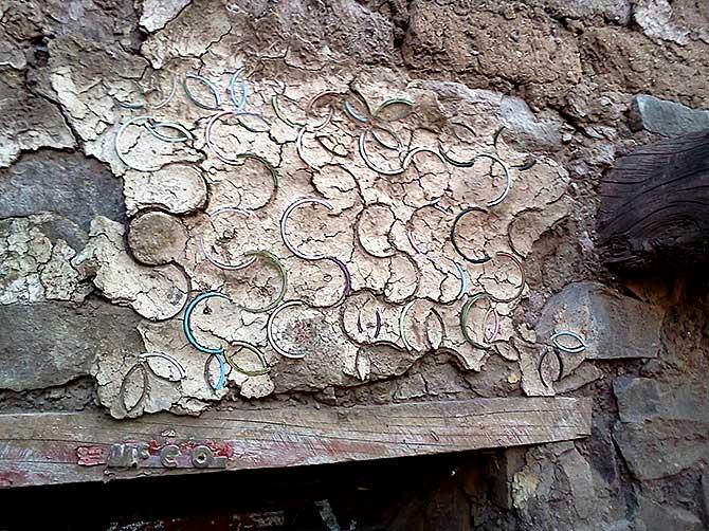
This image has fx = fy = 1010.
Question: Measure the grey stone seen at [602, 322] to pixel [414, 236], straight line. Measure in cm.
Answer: 27.7 cm

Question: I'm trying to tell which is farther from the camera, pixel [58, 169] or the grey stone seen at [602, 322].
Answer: the grey stone seen at [602, 322]

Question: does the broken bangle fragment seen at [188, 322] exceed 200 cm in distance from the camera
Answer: no

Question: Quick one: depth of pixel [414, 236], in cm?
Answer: 116.7 cm

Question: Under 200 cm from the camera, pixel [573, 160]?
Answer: yes

